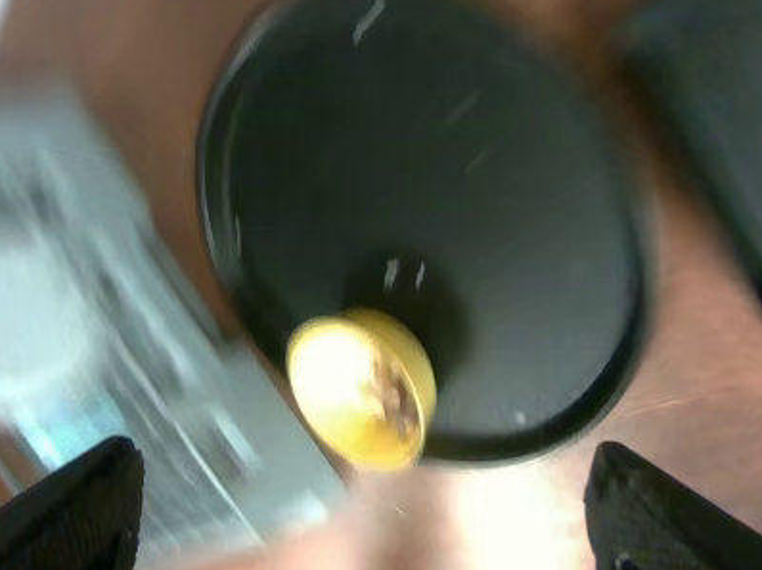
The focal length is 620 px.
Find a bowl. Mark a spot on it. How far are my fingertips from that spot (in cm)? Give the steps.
Where the fingertips would meet: pixel (359, 471), depth ≈ 9.5 cm
Bowl: pixel (360, 391), depth ≈ 51.6 cm
Forward = object depth - fingertip depth = 51.6 - 9.5 = 42.1 cm
Right of the fingertips ≈ 0.1 cm
Down from the fingertips ≈ 8.8 cm
Total distance = √(forward² + right² + down²) = √(42.1² + 0.1² + 8.8²) = 43.0 cm
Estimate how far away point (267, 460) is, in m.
0.565
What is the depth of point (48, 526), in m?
0.069
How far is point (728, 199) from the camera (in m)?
0.327
